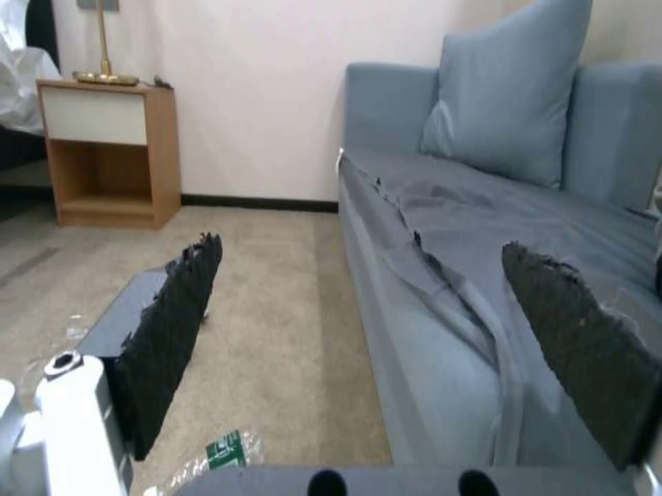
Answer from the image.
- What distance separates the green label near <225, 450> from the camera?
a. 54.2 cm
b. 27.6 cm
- a
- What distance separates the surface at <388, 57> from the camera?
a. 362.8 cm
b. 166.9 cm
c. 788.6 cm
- b
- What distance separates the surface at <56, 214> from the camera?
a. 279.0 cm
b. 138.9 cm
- b
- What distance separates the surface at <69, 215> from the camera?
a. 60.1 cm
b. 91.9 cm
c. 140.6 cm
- c
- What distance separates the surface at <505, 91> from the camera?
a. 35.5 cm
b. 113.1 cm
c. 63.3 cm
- b
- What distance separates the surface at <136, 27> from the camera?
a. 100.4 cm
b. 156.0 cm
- b
